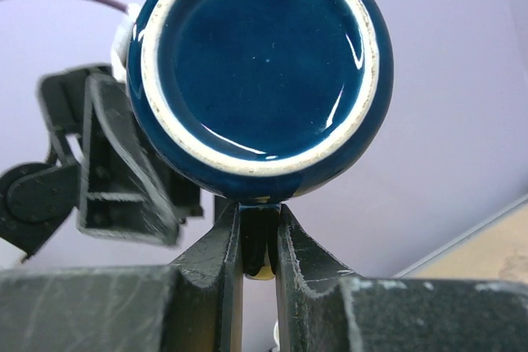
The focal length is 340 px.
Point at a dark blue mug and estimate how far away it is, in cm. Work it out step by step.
Position in the image: (260, 59)
Edge pixels: (129, 91), (391, 91)
Apparent size = 391 - 129 = 262 px
Actual size ~ 8.3 cm
Distance = focal length * actual size / apparent size = 340 * 8.3 / 262 = 10.8 cm
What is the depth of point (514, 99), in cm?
61.9
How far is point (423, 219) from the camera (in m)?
0.66
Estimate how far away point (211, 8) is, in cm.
11.2
